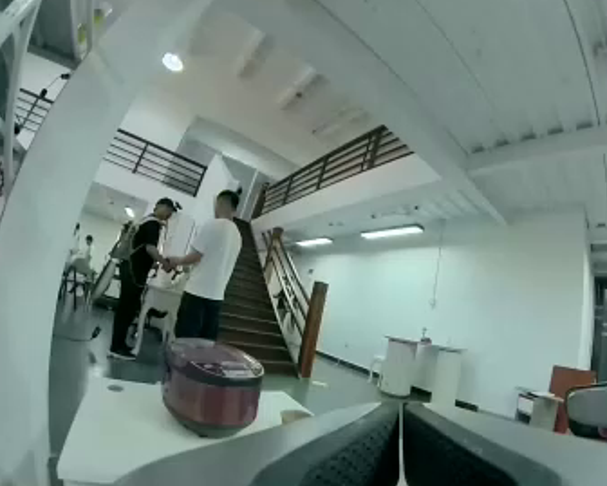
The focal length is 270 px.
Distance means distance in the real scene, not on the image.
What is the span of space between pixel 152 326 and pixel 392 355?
3.517 metres

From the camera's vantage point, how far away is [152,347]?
3.227m

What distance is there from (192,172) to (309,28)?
6.426 m

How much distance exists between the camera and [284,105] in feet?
25.354

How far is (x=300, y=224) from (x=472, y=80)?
13.806ft

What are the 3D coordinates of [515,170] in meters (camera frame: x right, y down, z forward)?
(2.027, -0.794, 2.120)

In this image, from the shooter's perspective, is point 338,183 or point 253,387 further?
point 338,183

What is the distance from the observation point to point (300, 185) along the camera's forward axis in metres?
5.659

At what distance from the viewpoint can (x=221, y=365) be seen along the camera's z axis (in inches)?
28.29

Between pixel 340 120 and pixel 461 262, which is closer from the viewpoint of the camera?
pixel 461 262

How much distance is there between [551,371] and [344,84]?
3.298 meters

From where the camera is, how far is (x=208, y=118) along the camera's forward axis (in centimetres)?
722.2

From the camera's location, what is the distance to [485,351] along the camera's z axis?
2537mm

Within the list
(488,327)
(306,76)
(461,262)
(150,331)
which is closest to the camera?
(488,327)

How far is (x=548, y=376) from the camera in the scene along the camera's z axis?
5.968 feet

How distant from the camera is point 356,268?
5093mm

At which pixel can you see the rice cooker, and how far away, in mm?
(210,389), 662 mm

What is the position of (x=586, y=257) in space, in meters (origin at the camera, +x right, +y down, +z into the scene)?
(3.030, 0.080, 1.924)
